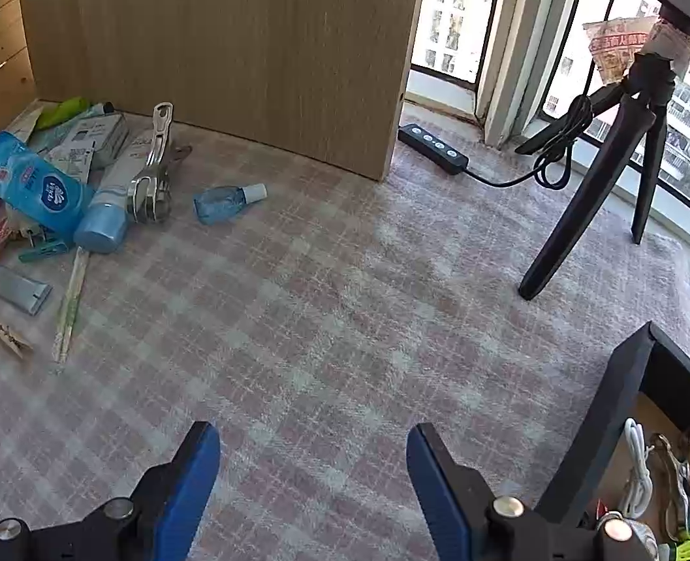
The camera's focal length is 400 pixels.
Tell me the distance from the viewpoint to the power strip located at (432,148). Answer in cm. 33 centimeters
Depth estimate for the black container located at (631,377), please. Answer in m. 0.19 meters
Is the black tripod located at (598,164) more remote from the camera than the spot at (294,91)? No
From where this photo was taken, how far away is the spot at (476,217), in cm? 30 centimeters
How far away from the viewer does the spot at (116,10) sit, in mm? 290 millimeters
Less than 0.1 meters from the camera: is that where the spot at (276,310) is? No
